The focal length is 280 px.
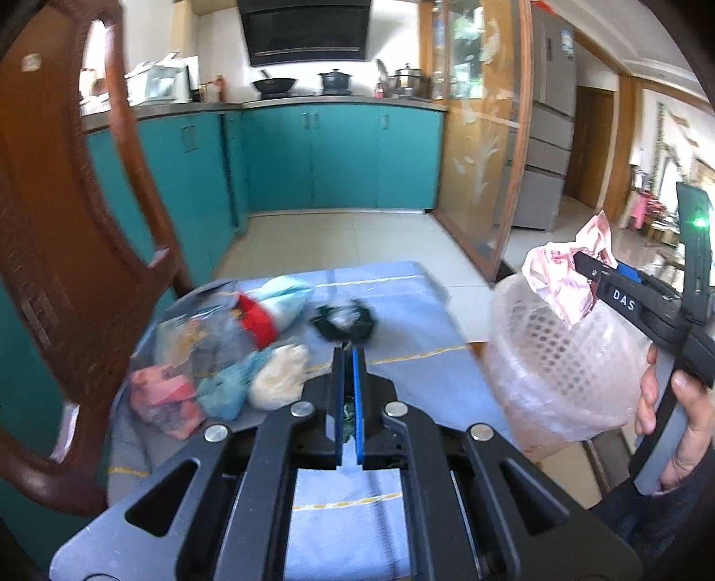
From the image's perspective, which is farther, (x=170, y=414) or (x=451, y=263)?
(x=451, y=263)

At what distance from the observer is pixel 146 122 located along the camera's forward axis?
0.51m

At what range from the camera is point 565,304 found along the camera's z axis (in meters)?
0.18

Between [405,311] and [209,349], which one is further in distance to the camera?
[405,311]

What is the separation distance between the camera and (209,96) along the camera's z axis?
1.41m

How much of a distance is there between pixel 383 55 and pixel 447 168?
108.3 centimetres

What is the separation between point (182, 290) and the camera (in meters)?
0.38

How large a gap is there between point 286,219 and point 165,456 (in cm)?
164.7

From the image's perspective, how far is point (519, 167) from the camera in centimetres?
85.3

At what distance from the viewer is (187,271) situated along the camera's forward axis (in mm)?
391

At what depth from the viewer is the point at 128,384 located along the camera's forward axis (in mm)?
212

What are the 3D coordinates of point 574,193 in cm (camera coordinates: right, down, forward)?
(368.6, -153.2, 310.1)

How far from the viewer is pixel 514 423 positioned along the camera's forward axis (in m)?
0.24

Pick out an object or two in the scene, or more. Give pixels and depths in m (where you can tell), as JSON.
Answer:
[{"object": "chair", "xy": [54, 277]}, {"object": "lined basket", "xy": [550, 358], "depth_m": 0.387}, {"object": "dark green scrap", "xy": [349, 414]}, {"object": "blue cloth", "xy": [340, 528]}]

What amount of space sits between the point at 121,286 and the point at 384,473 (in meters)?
0.33

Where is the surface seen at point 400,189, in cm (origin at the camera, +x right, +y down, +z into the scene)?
(35.7, -65.4, 172.6)

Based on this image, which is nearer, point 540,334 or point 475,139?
point 540,334

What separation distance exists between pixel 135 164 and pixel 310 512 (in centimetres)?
44.9
